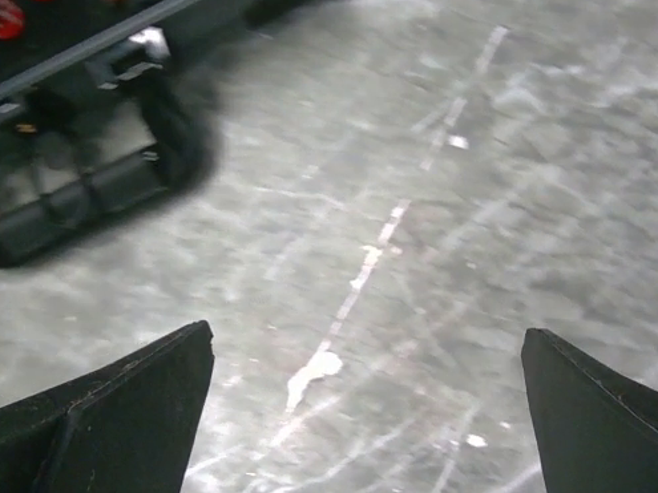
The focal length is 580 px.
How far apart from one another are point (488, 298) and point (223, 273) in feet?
0.431

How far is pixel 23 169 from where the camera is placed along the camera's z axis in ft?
1.036

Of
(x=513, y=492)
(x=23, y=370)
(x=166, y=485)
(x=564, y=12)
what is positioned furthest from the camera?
(x=23, y=370)

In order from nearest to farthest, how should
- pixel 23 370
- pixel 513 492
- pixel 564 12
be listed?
pixel 513 492, pixel 564 12, pixel 23 370

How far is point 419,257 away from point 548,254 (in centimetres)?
6.1

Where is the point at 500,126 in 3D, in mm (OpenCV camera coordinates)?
(83, -58, 275)

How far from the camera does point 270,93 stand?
0.992 ft

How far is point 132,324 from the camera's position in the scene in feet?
0.996

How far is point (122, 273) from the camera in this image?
30.8 cm

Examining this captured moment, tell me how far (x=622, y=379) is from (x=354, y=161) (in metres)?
0.204

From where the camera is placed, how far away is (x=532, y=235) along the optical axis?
26.5 centimetres

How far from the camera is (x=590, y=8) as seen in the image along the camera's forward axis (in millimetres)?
272

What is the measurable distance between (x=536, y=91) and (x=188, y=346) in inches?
8.46

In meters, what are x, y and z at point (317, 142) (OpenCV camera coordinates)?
(-0.005, -0.052, 0.294)

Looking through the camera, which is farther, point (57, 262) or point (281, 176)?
point (57, 262)

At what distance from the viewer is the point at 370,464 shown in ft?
0.883

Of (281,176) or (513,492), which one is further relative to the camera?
(281,176)

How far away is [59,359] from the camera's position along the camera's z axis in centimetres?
31.0

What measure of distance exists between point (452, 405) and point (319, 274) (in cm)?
9.0

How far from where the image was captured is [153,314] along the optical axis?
0.302 m

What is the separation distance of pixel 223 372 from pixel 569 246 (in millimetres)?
178

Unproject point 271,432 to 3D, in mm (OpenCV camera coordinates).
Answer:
(-27, 91, 281)

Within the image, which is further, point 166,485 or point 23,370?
point 23,370
